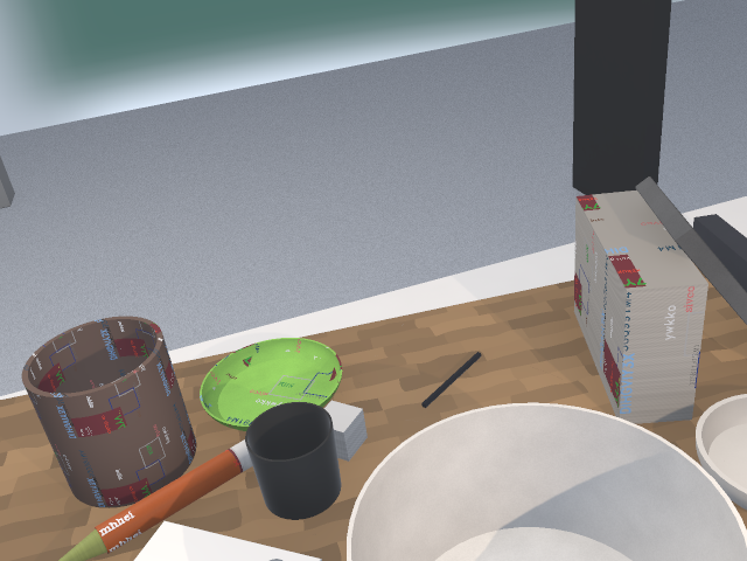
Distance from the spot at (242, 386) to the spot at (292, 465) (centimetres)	13.4
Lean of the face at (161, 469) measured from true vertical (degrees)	0
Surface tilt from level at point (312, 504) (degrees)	87
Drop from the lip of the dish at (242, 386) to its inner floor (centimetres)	1.1
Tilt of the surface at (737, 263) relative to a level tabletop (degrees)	89
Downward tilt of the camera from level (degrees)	29
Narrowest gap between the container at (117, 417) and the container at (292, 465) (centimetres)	5.2
